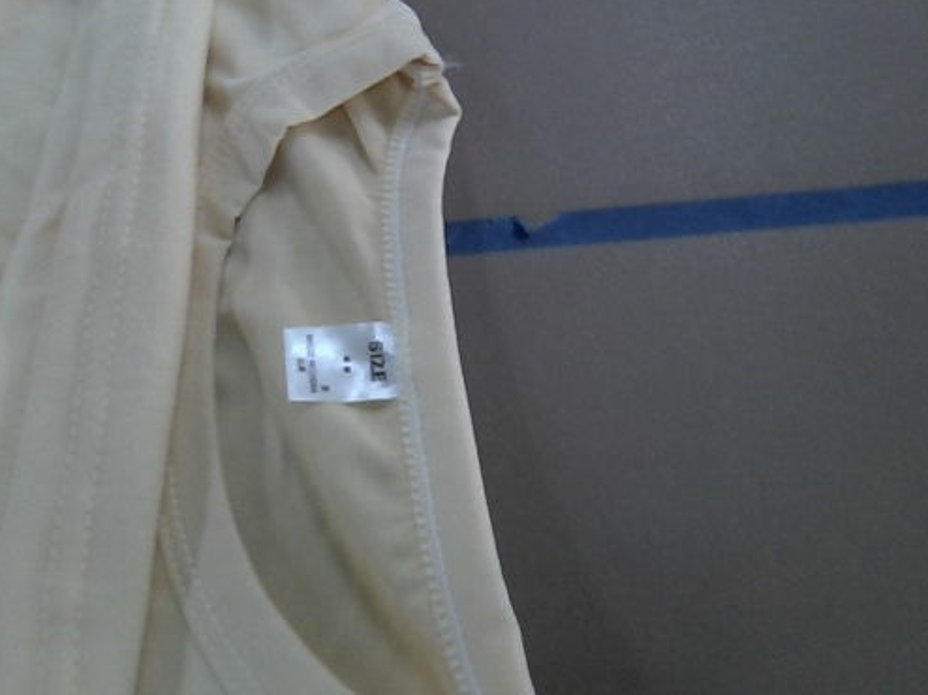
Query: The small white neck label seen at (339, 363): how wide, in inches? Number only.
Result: 1.1
